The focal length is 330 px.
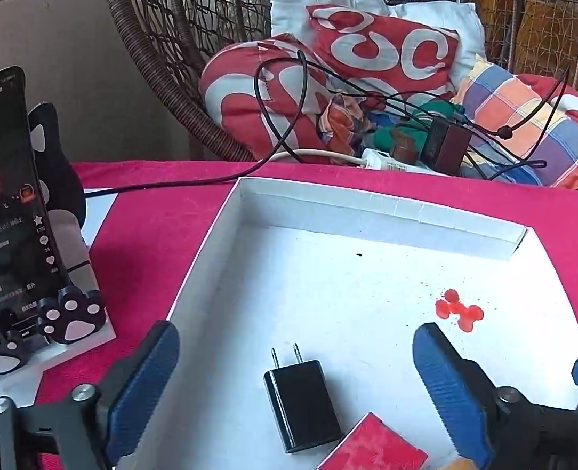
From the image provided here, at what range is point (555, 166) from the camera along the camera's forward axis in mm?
382

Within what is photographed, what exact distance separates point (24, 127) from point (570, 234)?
0.52 meters

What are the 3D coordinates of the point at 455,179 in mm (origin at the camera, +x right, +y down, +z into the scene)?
(194, -66, 346)

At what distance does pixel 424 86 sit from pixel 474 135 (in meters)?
0.18

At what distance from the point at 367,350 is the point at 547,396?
0.459 feet

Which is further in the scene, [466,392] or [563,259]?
[563,259]

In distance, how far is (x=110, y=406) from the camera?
0.06 meters

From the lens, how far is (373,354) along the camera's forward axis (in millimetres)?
183

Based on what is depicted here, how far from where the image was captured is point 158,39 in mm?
342

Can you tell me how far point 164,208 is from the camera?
27.1cm

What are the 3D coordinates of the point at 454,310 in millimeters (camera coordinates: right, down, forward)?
(117, 53, 208)

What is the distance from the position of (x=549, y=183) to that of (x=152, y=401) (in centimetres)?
55.0

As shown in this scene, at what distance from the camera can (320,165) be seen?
0.34 meters

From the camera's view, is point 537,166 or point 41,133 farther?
point 537,166

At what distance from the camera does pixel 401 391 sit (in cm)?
16.5

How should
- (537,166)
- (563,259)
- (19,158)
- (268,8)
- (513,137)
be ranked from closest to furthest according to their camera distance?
(19,158) < (563,259) < (537,166) < (513,137) < (268,8)

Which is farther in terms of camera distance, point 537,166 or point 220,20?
point 220,20

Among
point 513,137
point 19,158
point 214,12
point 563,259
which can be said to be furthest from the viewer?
point 214,12

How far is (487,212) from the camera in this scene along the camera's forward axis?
0.30m

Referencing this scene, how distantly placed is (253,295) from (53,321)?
0.13 m

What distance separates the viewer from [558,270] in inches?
9.56

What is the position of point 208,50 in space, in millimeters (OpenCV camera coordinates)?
(-139, -316, 488)

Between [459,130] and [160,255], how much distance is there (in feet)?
1.15
